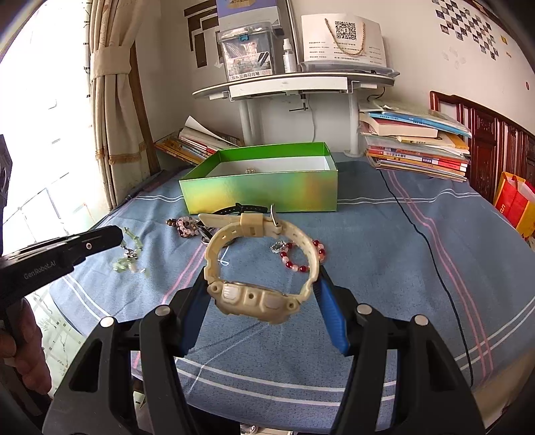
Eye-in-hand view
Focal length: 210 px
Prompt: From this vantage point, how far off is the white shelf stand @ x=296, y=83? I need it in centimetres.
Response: I'd say 34 centimetres.

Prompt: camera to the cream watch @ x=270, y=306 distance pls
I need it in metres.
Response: Maybe 0.09 metres.

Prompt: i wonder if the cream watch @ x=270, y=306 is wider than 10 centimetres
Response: no

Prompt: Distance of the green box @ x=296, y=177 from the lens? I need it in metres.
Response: It's about 0.31 metres away.

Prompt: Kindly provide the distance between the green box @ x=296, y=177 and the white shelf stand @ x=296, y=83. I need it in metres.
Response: I'd say 0.21 metres.

